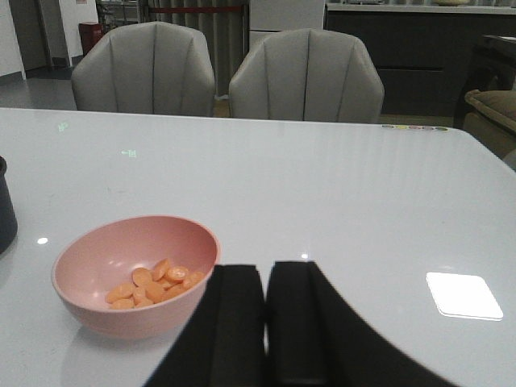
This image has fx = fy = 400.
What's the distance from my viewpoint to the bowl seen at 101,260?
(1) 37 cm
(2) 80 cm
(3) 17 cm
(1) 37 cm
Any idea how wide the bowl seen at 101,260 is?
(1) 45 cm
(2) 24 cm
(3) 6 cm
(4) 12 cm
(4) 12 cm
